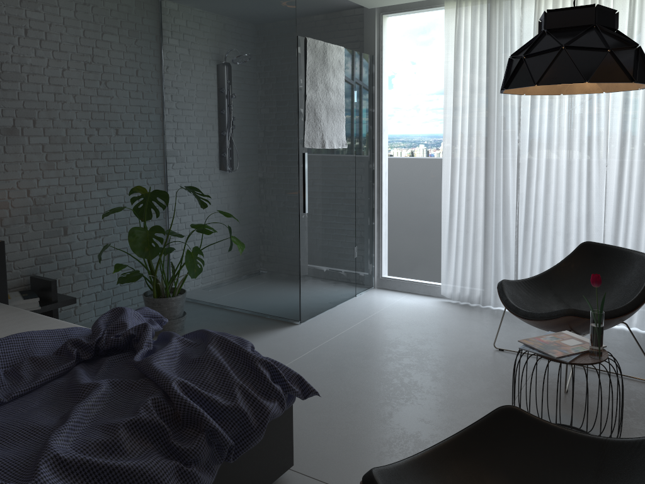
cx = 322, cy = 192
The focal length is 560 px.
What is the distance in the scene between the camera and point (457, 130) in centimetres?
453

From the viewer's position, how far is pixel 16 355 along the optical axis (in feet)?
6.91

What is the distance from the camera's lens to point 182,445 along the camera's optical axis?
5.27 ft

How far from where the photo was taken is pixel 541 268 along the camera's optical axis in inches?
167

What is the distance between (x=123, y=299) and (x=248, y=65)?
2.12 meters

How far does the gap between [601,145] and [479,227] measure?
3.58ft

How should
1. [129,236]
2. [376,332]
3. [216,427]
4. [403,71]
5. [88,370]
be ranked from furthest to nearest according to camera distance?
[403,71]
[376,332]
[129,236]
[88,370]
[216,427]

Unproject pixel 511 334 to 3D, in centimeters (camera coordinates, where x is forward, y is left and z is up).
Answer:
(389, -132, -99)

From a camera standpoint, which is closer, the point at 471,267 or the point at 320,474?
the point at 320,474

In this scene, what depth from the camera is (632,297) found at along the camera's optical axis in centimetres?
314

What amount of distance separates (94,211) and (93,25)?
1390 mm

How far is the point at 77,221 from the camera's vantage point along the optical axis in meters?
4.11

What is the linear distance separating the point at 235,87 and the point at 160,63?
85 cm

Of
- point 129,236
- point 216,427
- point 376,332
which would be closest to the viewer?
point 216,427

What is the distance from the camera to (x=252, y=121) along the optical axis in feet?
13.8

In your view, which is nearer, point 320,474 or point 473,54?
point 320,474

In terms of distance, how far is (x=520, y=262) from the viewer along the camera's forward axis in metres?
4.35

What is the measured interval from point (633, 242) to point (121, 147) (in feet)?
12.7

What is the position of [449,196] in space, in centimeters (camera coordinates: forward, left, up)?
(464, -106, -4)

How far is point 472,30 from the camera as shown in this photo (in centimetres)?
435

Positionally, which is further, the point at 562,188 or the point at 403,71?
the point at 403,71

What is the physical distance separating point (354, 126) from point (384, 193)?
0.75 meters

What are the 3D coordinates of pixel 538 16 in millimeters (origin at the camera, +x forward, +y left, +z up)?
(4079, -1582, 1292)
